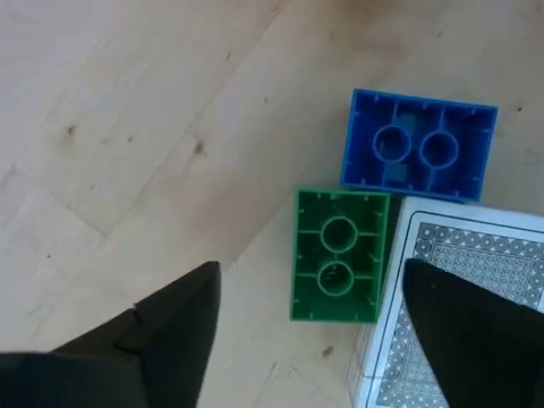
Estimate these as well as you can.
(1) Determine whether the blue brick at (419, 145) must move left or right to become horizontally centred in the image.
Solution: left
(2) To get to the card at (500, 264), does the blue brick at (419, 145) need to travel up or down in the frame?
Solution: down
(3) Picture the camera frozen in place: which way must the card at (500, 264) move to reach the horizontal centre of the image?
Solution: left
(4) Picture the gripper moving 0.4 inches forward the way it points: would its fingertips end up past the blue brick at (419, 145)? Answer yes or no.
Solution: no
